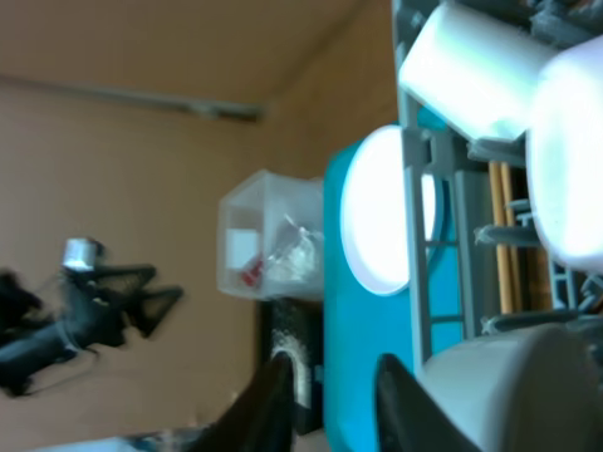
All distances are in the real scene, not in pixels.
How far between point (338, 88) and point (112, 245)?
0.712 meters

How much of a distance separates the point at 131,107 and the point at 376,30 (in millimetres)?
788

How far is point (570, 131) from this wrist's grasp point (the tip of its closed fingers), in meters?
0.153

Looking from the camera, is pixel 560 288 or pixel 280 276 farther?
pixel 280 276

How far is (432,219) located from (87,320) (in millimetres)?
391

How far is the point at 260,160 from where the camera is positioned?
0.983m

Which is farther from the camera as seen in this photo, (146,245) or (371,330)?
(146,245)

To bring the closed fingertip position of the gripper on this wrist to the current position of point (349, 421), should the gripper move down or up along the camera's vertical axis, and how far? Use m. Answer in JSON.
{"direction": "down", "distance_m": 0.222}

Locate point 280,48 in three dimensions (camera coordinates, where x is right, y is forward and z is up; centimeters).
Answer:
(-3.6, 73.3, 31.9)

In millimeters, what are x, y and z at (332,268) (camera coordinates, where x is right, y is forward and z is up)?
(46, 592, -61)

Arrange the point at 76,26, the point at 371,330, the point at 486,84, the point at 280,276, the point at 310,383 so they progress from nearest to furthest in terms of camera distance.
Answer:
the point at 486,84 → the point at 371,330 → the point at 310,383 → the point at 280,276 → the point at 76,26

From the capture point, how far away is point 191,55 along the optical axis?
0.815 meters

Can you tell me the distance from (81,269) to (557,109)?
486 millimetres

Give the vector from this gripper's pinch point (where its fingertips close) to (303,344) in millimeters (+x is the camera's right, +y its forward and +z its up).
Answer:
(-3, 592, -165)

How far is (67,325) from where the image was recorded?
1.564 feet

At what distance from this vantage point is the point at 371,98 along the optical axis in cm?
52.4

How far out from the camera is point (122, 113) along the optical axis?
3.555 ft

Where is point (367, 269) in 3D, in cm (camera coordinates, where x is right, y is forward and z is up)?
(8.1, 48.9, -5.2)

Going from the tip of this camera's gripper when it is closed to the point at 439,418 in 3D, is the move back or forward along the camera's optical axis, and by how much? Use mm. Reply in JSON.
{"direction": "back", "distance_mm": 33}

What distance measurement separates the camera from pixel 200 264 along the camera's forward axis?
1.107m

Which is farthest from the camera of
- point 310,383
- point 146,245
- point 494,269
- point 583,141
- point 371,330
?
point 146,245

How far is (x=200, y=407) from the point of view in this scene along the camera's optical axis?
3.497 ft

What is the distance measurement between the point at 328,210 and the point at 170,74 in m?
0.559

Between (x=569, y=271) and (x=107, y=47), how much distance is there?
872 mm

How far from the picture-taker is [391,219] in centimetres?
46.3

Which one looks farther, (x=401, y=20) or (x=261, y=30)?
(x=261, y=30)

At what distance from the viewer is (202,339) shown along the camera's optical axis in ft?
3.566
